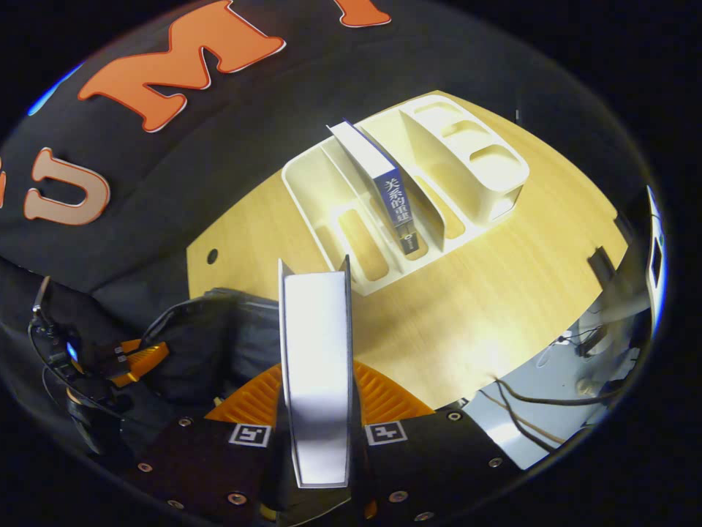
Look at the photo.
<question>Work out whether the bookshelf located at (355, 212) or the blue book located at (388, 187) is the more distant one.</question>
<answer>bookshelf</answer>
<question>The white book located at (317, 352) and the spot at pixel (312, 189): which is further from the camera?</question>
<answer>spot at pixel (312, 189)</answer>
<question>Can you tell how far the spot at pixel (440, 124) is from the camera? Measure in cm.</question>
<answer>29.0</answer>
<question>What's the length of the vector from the spot at pixel (505, 347) to the bookshelf located at (355, 212)? Measure in cm.</question>
<answer>40.7</answer>
<question>What's the camera's distance to the spot at pixel (115, 238)? Measure in cm.</question>
<answer>44.9</answer>
